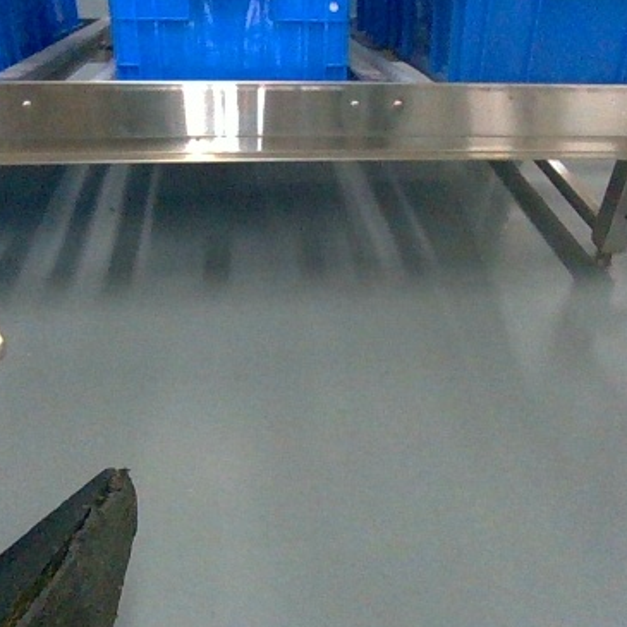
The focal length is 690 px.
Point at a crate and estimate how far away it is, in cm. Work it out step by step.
Location: (196, 14)
Edges: (110, 13), (347, 13)
Span in pixels = 347 - 110 = 237 px
Physical span ≈ 29.5 cm
Depth = focal length × physical span / span in pixels = 690 × 29.5 / 237 = 85.9 cm
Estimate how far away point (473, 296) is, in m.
1.16
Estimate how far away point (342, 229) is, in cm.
137.1
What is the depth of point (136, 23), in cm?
86.8
